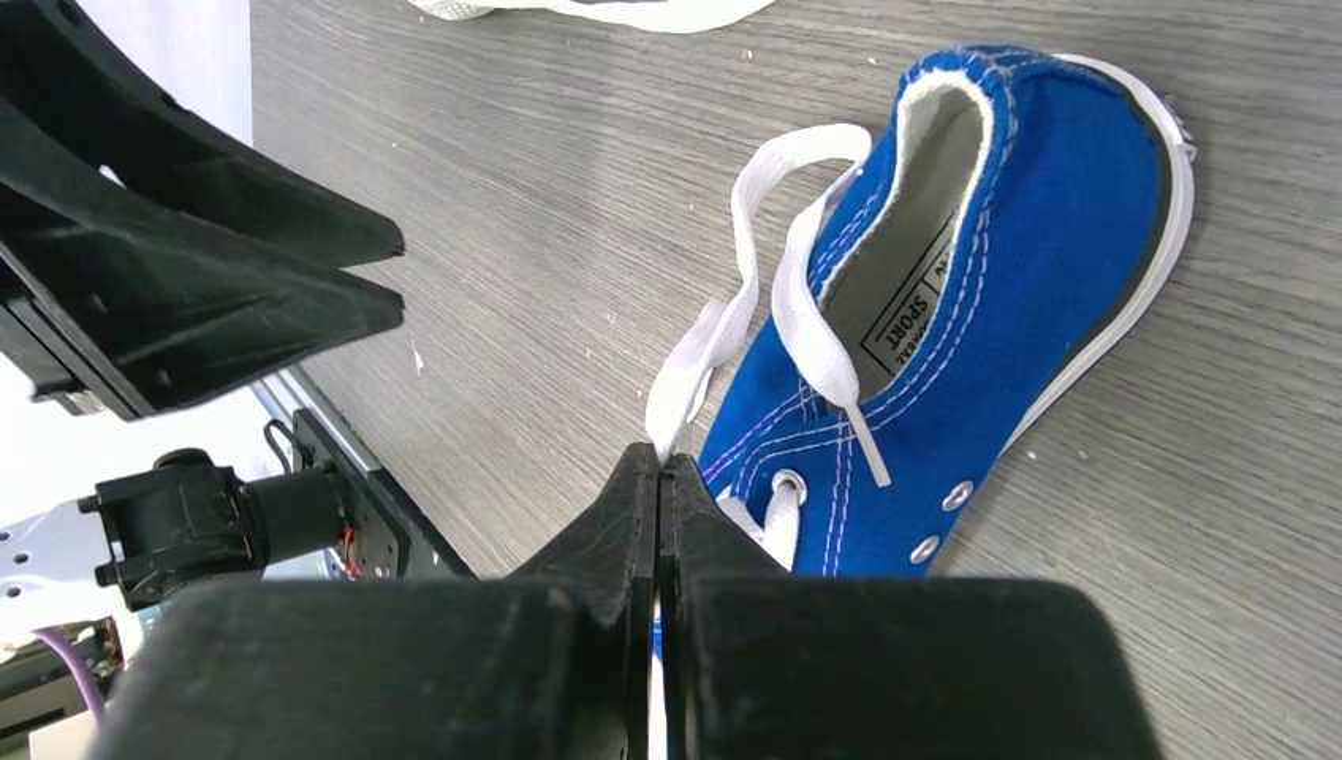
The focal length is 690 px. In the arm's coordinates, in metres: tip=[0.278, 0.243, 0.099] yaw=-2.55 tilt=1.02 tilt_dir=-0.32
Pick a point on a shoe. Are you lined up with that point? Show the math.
Shoe: at (985, 265)
Going straight down, the gripper lands at: (750, 437)
Gap right in the picture ≈ 0.060 m
Gap up in the picture ≈ 0.041 m
Picture right, in the arm's axes = (cos(yaw), sin(yaw)) = (cos(-2.55), sin(-2.55)) = (-0.830, -0.558)
Picture up, in the arm's axes = (-sin(yaw), cos(yaw)) = (0.558, -0.830)
Move = gap right · picture right + gap up · picture up = 0.060 · (-0.830, -0.558) + 0.041 · (0.558, -0.830) = (-0.027, -0.068) m
New position = tip + move = (0.278, 0.243) + (-0.027, -0.068) = (0.251, 0.175) m
Distance to move = √((-0.027)² + (-0.068)²) = 0.073 m
Lined up (within 0.02 m)? 0.073 ≥ 0.02, so no
